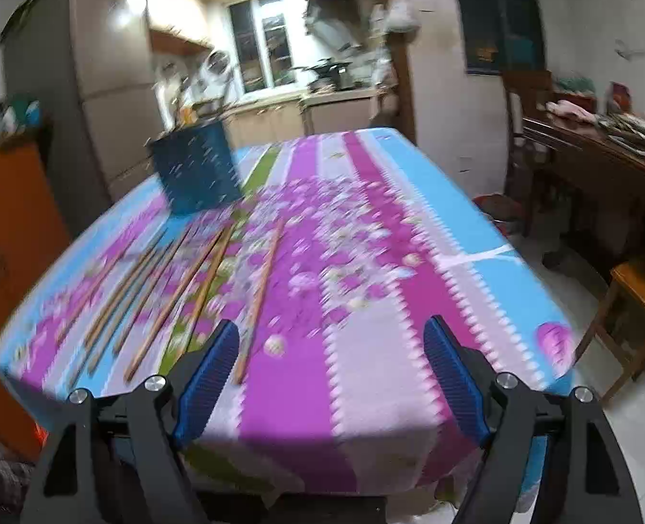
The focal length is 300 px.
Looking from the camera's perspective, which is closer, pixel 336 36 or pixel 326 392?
pixel 326 392

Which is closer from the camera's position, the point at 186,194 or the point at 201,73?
the point at 186,194

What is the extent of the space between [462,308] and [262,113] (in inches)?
128.15

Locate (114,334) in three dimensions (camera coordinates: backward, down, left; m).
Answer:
(-0.243, 0.077, 0.217)

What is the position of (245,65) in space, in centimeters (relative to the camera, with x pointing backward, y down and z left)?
(-297.0, -242.8, 98.5)

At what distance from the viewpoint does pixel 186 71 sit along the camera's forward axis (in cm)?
264.5

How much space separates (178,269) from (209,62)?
3651 millimetres

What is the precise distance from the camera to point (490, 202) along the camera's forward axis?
1.570 m

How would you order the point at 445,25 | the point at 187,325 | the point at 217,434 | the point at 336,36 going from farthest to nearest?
the point at 336,36, the point at 445,25, the point at 187,325, the point at 217,434

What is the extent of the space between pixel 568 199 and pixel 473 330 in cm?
222.1

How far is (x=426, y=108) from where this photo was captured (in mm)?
1397

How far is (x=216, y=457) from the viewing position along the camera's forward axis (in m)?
0.168

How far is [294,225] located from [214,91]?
357.1cm

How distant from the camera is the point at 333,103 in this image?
1.619 metres

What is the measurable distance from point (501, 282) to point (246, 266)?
9.83 inches

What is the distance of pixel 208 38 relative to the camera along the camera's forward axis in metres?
2.498

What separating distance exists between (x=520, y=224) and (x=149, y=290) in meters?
1.777

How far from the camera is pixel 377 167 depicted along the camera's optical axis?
48.7 centimetres

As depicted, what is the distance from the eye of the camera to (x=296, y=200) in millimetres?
422

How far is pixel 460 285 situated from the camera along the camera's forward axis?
0.229 metres

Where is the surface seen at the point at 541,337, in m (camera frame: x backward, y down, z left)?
(-0.164, 0.057, -0.158)

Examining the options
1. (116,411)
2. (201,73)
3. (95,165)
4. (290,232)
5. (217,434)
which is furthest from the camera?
(201,73)

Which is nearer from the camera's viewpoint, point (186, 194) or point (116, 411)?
point (116, 411)
